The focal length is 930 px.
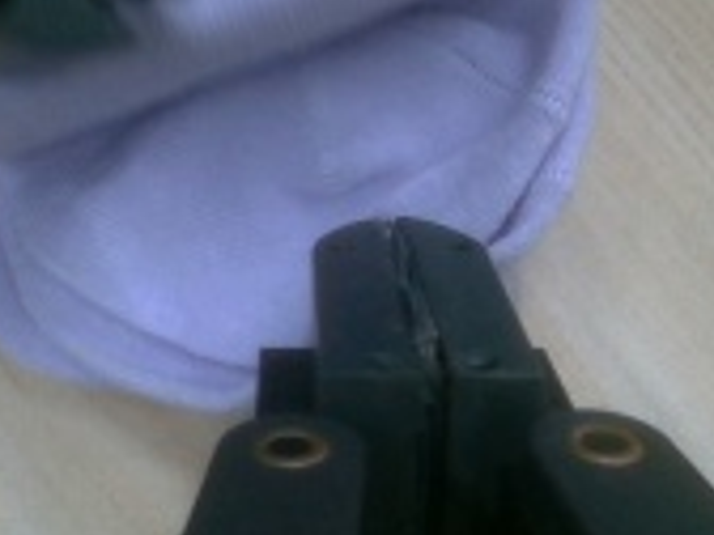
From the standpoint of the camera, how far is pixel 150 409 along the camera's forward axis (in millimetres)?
119

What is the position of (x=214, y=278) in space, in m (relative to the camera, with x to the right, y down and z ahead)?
(-0.016, 0.001, 0.106)

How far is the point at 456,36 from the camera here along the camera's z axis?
119mm

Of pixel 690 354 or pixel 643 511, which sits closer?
pixel 643 511

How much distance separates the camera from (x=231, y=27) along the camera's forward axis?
9.1cm

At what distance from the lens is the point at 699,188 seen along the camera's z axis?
0.429 feet

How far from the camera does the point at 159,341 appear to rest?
10.9 centimetres

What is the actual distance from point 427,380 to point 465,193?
0.054 metres

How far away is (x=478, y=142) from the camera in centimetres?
11.6

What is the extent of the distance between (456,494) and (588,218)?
7.3 cm

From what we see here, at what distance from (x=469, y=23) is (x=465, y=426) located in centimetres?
7.2

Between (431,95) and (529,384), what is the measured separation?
61 mm

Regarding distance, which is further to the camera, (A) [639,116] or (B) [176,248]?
(A) [639,116]

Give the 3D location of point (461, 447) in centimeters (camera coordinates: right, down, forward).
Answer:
(0.7, 1.2, 6.3)

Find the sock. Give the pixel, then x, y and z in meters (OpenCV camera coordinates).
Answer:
[320, 171], at (-0.004, -0.012, 0.111)

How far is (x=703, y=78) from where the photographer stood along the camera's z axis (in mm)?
136

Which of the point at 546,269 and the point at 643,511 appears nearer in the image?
the point at 643,511

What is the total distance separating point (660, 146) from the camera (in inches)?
5.23
